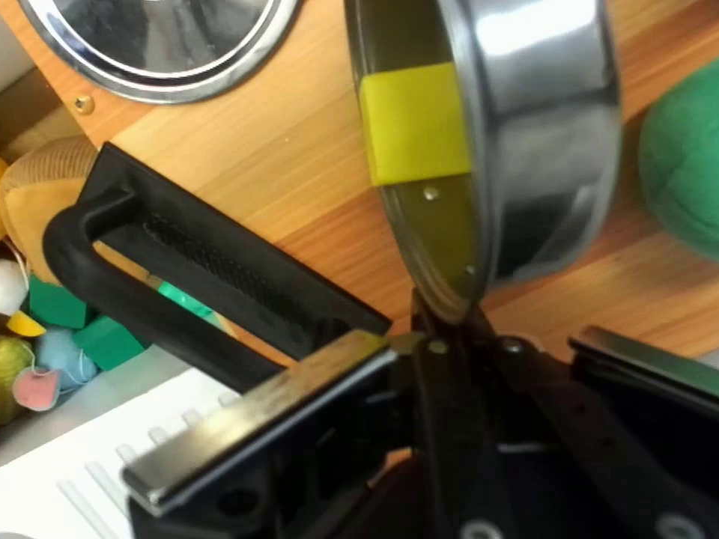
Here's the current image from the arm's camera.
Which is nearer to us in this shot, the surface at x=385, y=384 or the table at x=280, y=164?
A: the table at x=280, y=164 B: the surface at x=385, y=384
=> B
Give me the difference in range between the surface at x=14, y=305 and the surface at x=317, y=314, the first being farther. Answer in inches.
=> 3 in
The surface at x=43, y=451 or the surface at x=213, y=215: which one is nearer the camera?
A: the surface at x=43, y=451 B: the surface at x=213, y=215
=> B
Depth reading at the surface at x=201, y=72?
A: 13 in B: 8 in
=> B
